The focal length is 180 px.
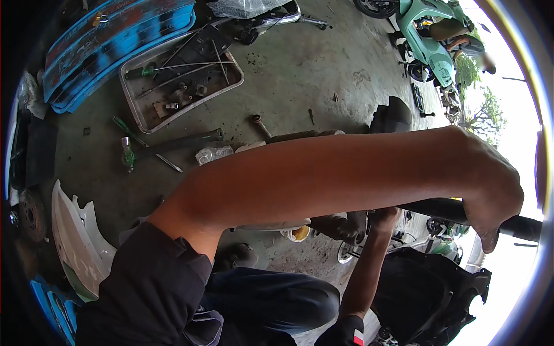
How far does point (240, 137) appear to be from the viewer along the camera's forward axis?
61.6 centimetres

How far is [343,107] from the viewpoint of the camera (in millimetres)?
909

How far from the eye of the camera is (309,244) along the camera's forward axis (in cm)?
83.2

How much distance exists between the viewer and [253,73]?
0.616 metres

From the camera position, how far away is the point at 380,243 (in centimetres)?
30.7

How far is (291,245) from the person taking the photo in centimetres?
77.7

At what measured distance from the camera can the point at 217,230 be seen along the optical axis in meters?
0.154

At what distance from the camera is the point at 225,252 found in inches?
23.07

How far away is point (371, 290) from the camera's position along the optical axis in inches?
12.18
